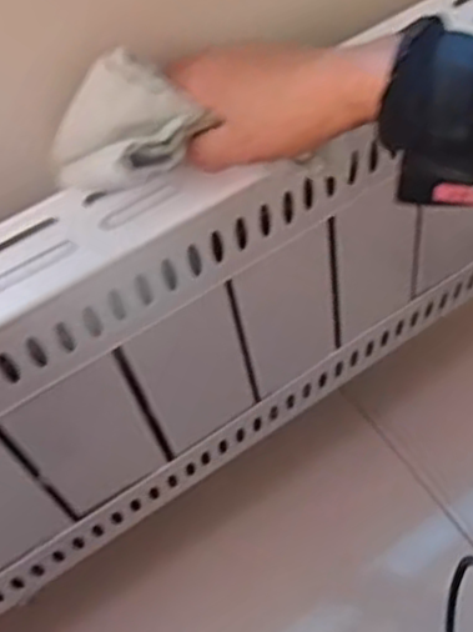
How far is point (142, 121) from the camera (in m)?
0.44
